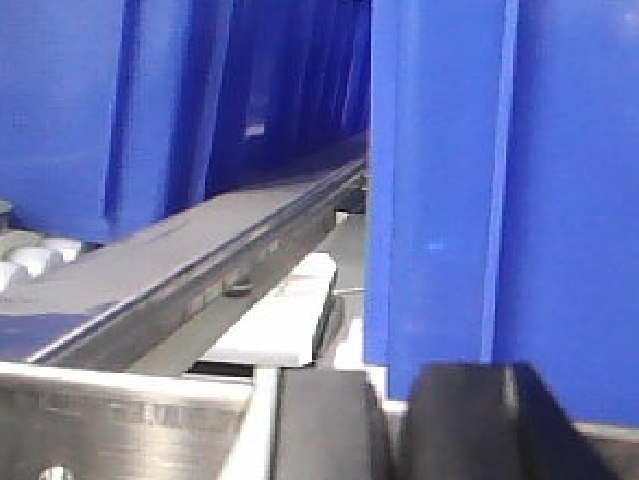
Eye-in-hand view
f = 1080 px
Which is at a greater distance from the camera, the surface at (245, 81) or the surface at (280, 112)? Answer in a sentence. Of the surface at (245, 81) and the surface at (280, 112), the more remote from the camera is the surface at (280, 112).
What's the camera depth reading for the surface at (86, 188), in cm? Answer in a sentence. Relative to the camera, the surface at (86, 188) sits at a depth of 52.8 cm.
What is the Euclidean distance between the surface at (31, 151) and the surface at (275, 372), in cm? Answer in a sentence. Measured in 3D, the distance from the surface at (31, 151) to the surface at (275, 372) is 45.1 cm.
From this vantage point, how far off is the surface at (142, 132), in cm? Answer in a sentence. The surface at (142, 132) has a depth from the camera of 51.7 cm.
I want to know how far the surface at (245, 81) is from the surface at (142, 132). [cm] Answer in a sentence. The surface at (245, 81) and the surface at (142, 132) sit about 8.9 cm from each other.
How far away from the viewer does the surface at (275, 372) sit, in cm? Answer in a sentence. The camera sees the surface at (275, 372) at a depth of 11.0 cm.
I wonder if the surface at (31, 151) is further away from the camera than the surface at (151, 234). Yes
